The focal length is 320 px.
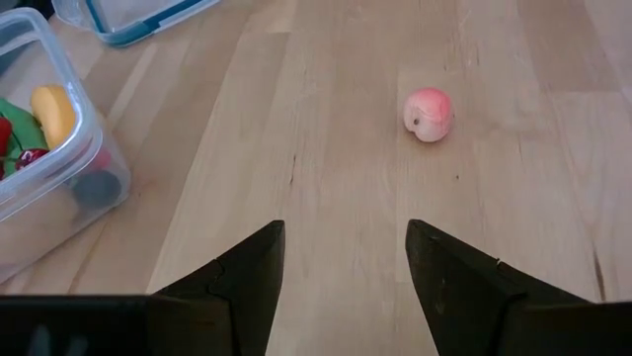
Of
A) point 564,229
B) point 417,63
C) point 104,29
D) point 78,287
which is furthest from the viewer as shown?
point 104,29

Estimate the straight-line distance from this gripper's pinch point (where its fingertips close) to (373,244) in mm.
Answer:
72

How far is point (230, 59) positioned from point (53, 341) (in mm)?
271

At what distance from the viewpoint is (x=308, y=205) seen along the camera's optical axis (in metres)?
0.194

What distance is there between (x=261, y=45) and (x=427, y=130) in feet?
0.546

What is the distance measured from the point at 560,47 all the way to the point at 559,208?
0.431 feet

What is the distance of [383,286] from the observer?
0.542 ft

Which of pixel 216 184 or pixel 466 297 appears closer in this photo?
pixel 466 297

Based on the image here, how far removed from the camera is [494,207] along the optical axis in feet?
0.582

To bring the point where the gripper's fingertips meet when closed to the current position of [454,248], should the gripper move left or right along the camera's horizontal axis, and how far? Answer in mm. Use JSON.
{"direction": "right", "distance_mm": 24}

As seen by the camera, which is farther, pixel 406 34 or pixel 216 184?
pixel 406 34

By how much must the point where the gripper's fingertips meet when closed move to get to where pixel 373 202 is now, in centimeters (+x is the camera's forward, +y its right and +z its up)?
(8.0, 2.2, 0.7)

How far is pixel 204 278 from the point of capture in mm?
67

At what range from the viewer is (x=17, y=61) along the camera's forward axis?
262 mm

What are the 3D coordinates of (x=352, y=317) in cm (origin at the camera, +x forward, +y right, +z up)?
(16.0, 1.7, -6.8)

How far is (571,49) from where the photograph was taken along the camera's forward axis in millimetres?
226

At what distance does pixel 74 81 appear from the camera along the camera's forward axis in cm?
17.8

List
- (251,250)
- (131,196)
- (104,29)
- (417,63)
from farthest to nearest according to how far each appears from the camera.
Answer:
(104,29), (417,63), (131,196), (251,250)

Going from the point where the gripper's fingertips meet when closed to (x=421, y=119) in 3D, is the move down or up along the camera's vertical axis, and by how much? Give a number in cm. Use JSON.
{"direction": "up", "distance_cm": 5.7}

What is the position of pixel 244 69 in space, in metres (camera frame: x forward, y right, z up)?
(0.264, -0.062, 0.093)

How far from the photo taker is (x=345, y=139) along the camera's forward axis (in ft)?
0.705

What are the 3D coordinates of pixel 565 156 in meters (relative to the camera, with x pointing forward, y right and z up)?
(0.186, 0.145, 0.015)

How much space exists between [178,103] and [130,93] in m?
0.051

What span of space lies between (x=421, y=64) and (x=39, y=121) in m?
0.283

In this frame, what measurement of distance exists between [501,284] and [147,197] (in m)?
0.214

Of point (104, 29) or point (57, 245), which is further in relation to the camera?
point (104, 29)

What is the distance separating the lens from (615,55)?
21.7cm
